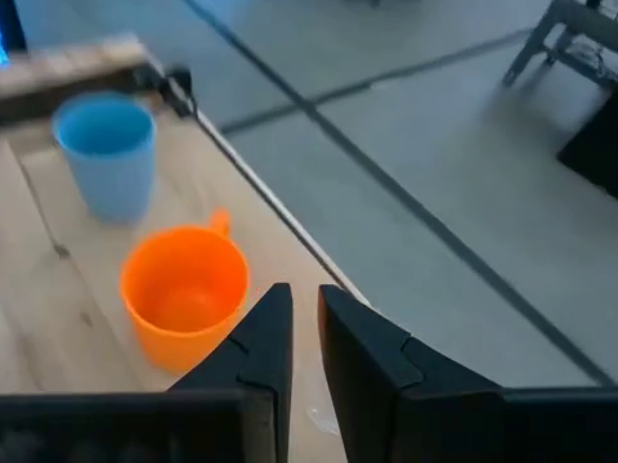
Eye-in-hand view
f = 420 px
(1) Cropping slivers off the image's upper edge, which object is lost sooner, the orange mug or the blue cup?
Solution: the blue cup
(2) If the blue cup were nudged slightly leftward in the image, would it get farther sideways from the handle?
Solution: yes
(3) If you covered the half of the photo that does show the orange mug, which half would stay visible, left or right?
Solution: right
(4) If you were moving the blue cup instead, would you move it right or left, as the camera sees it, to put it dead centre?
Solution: right
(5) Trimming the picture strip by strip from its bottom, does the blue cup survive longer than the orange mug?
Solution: yes
